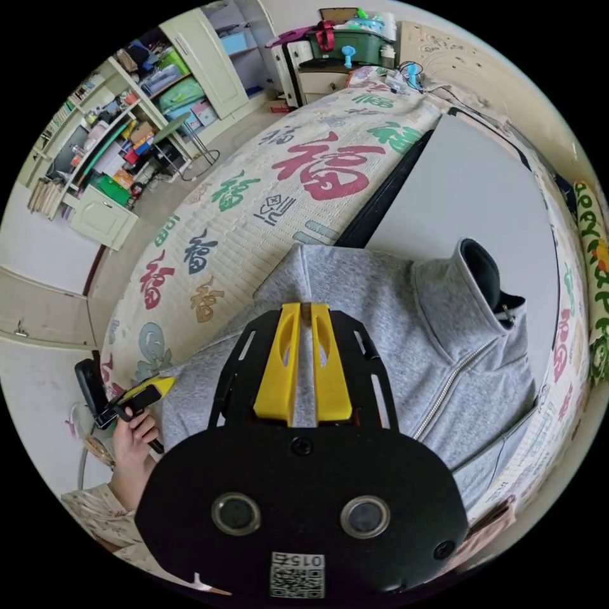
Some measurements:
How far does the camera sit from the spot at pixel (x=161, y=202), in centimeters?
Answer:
115.8
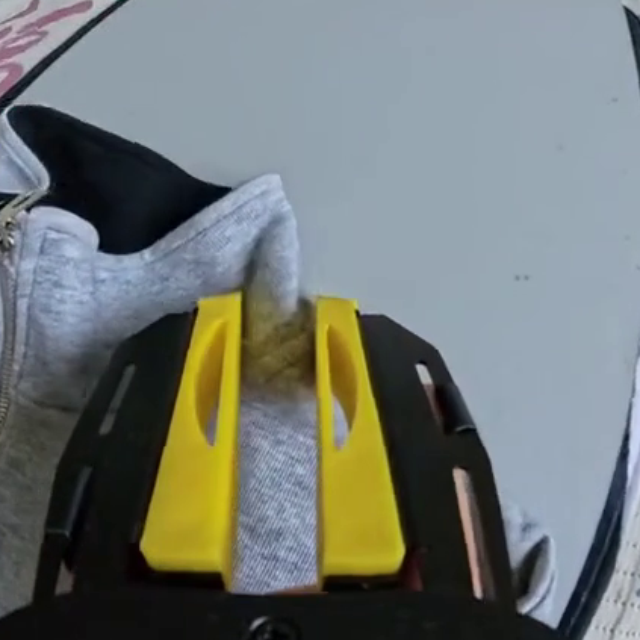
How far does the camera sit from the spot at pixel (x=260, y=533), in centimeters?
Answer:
15.3
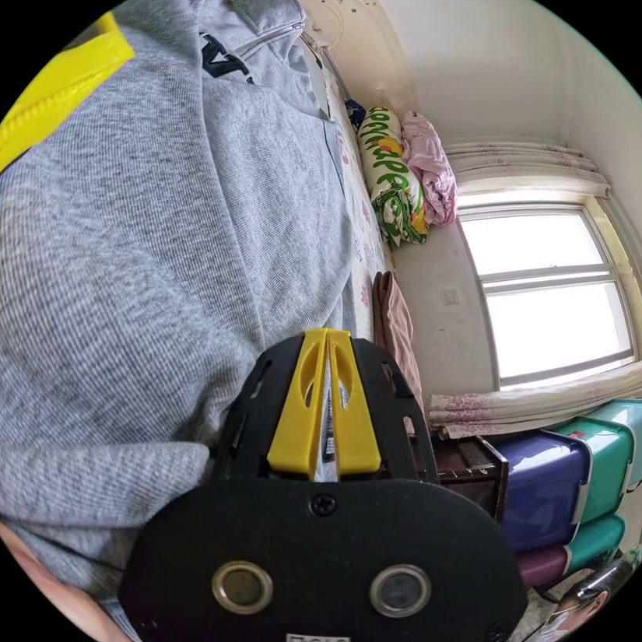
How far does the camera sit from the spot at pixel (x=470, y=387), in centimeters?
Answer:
117.6
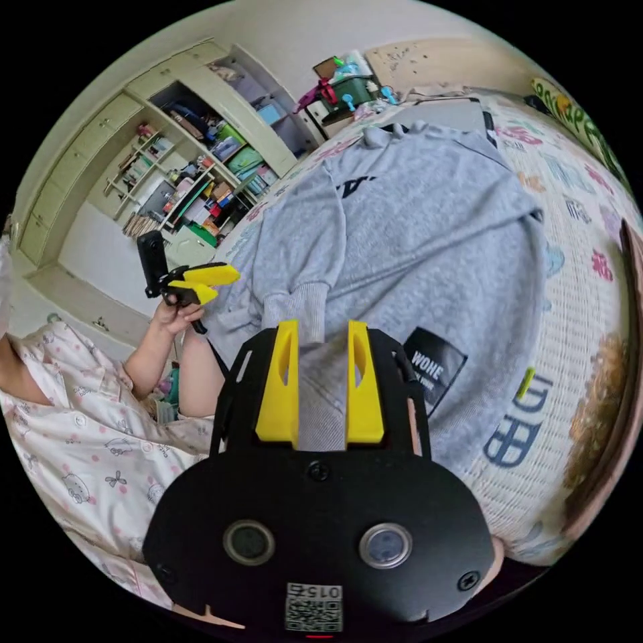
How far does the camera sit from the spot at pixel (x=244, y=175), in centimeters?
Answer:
184.0
